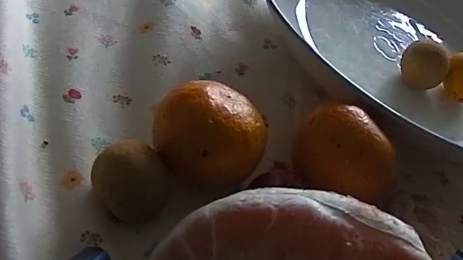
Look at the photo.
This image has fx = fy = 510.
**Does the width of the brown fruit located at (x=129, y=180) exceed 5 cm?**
nope

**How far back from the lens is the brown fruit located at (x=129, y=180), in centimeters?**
15.8

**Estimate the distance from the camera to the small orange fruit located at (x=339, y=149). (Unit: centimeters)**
17.9

